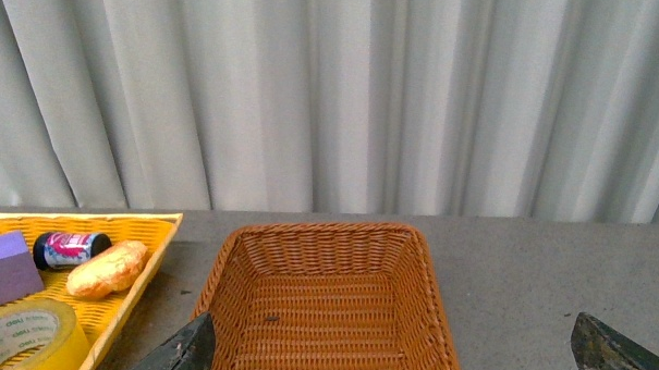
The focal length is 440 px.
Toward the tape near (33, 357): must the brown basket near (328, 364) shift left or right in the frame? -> left
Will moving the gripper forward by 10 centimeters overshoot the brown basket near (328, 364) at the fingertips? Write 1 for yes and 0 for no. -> 0
